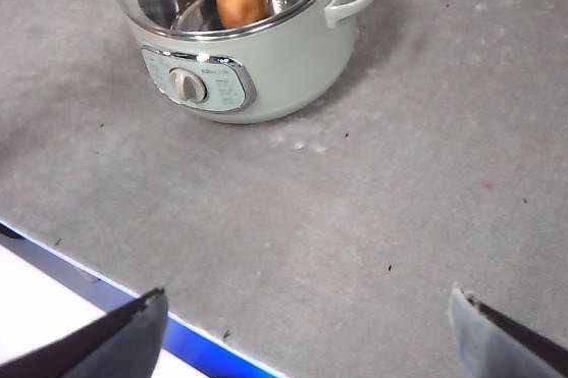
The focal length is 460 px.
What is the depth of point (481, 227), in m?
0.436
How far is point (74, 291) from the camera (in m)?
0.463
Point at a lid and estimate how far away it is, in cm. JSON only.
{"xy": [169, 1], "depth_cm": 51.6}
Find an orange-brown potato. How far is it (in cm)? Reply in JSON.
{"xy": [242, 3], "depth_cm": 49.2}
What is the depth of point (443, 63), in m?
0.543
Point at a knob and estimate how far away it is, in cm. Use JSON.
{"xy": [190, 88], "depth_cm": 45.7}
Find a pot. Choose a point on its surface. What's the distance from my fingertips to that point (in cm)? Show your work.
Where the fingertips would meet: at (316, 300), depth: about 13.4 cm
Pot: at (255, 72), depth: about 44.9 cm
Forward = object depth - fingertip depth = 44.9 - 13.4 = 31.5 cm
Right of the fingertips: about -6.0 cm
Down from the fingertips: about -16.1 cm
Total distance = sqrt(forward^2 + right^2 + down^2) = sqrt(31.5^2 + (-6.0)^2 + (-16.1)^2) = 35.9 cm
